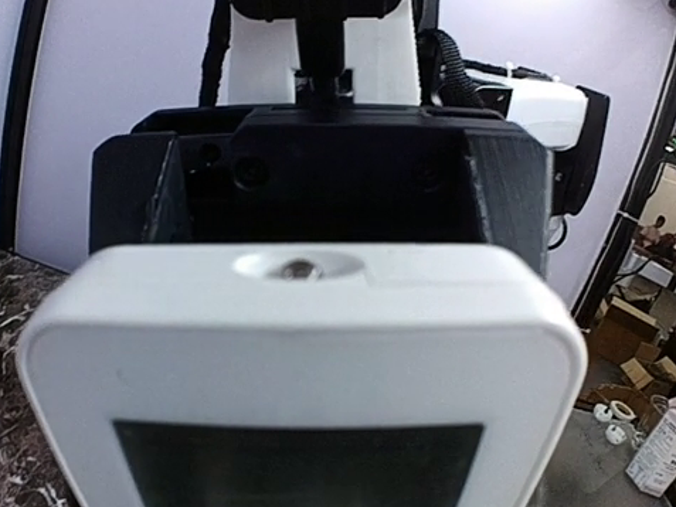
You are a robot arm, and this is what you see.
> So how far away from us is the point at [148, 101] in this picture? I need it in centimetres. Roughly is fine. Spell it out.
Seventy centimetres
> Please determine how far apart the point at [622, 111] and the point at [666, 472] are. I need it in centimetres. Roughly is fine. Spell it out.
Fifty-six centimetres
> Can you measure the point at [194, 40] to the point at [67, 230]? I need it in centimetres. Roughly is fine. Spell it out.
Forty centimetres
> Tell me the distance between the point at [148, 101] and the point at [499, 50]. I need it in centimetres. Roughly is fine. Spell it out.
Fifty-four centimetres
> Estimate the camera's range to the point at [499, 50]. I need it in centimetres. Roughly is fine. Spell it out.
Sixty-five centimetres
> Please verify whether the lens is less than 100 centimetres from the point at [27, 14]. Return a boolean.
True
